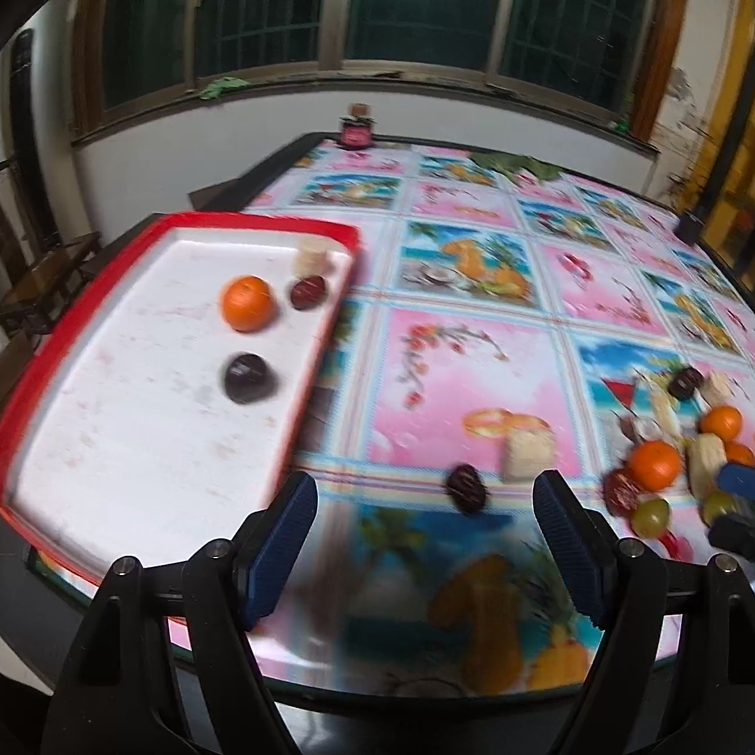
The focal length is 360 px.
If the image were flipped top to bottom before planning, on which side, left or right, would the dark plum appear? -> left
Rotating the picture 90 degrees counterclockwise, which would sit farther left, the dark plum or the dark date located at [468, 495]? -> the dark plum
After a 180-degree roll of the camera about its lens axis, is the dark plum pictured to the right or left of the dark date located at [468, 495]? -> right
